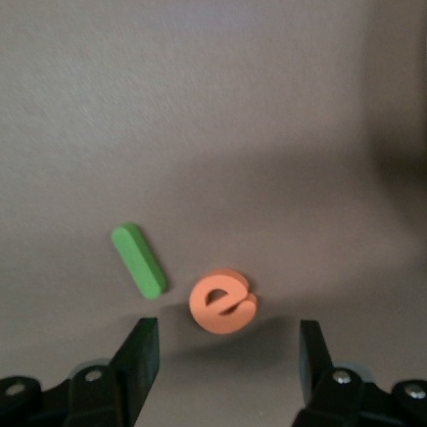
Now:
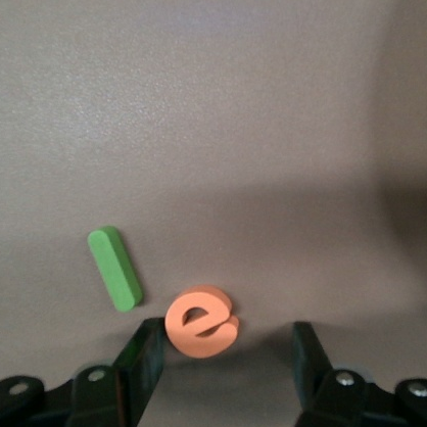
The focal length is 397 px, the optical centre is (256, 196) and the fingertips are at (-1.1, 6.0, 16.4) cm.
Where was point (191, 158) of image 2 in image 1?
[197, 154]
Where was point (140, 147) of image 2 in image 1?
[149, 148]
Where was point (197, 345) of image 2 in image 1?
[220, 323]
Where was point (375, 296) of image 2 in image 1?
[377, 261]
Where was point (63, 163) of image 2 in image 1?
[80, 169]
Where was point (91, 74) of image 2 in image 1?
[96, 82]
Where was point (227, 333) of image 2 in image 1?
[247, 309]
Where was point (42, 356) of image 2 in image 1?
[81, 345]
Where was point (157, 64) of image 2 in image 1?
[157, 68]
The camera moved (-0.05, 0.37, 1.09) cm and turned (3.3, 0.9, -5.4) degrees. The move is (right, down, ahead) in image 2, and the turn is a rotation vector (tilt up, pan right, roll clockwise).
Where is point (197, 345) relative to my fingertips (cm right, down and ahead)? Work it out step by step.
Match in image 1: (220, 323)
Lens distortion: small
Corrected for the turn = (220, 323) rotated by (-3.3, -0.9, 5.4) degrees = (200, 345)
Disparity in x = 200 - 197 = 3 px, too small to triangulate
Depth: about 14.7 cm
Right of the camera = (x - centre x) * depth / focal length = (197 - 256) * 14.7 / 397 = -2.2 cm
Down from the camera = (y - centre y) * depth / focal length = (345 - 196) * 14.7 / 397 = 5.5 cm
From the fingertips = (right, down, depth) - fingertips = (-2.2, 5.5, 14.7) - (-1.1, 6.0, 16.4) = (-1.1, -0.5, -1.7) cm
Would the fingertips close on that exact spot? yes
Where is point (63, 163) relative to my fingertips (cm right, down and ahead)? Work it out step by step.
Match in image 1: (80, 169)
Lens distortion: small
Corrected for the turn = (80, 169) rotated by (-3.3, -0.9, 5.4) degrees = (75, 175)
Disparity in x = 75 - 63 = 12 px
Pixels from centre = 75 - 256 = -181 px
Depth = (focal length * move right - pixels from centre * move ahead) / disparity = (397 * (-0.05) - (-181) * 1.09) / 12 = (-19.85 - (-197.29)) / 12 = 177.44 / 12 = 14.8 cm
Right of the camera = (x - centre x) * depth / focal length = (63 - 256) * 14.8 / 397 = -7.2 cm
Down from the camera = (y - centre y) * depth / focal length = (163 - 196) * 14.8 / 397 = -1.2 cm
From the fingertips = (right, down, depth) - fingertips = (-7.2, -1.2, 14.8) - (-1.1, 6.0, 16.4) = (-6.1, -7.2, -1.6) cm
Would the fingertips close on that exact spot? no
